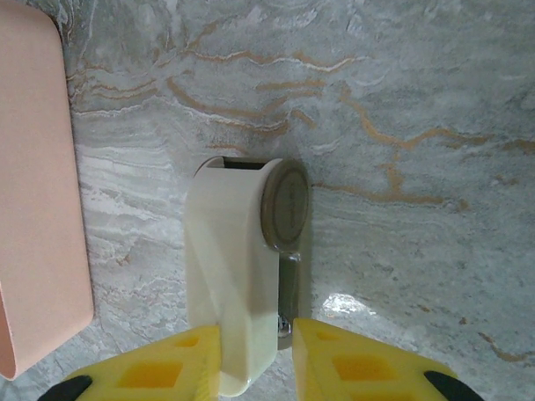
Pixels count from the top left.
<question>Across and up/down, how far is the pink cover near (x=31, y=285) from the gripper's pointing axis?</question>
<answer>10.2 cm left, 2.6 cm down</answer>
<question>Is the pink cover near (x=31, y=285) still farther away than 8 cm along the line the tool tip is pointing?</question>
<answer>no</answer>
